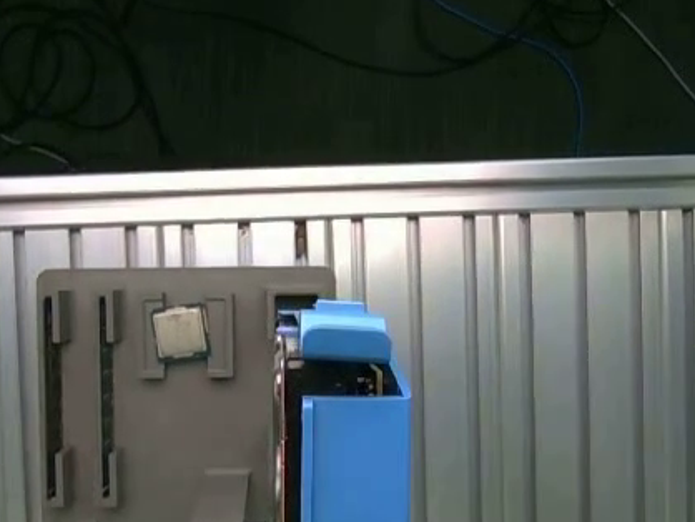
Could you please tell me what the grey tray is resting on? A ribbed metal surface
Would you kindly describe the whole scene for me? A grey tray with slots and raised holders sits on a silvery, ribbed metal surface, and a small square chip with a metallic top rests in one of the holders. A bright blue part with dark components inside reaches up from the bottom edge of the view, overlapping the tray's right side. Beyond the metal edge is a dark area with loose cables, including a blue one.
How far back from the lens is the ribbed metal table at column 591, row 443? I'd estimate 48.3 centimetres.
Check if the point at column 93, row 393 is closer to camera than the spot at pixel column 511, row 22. yes
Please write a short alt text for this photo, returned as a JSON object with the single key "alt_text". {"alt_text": "A grey tray holding a small square chip on a ribbed metal surface, with a bright blue part in front and cables in the dark background."}
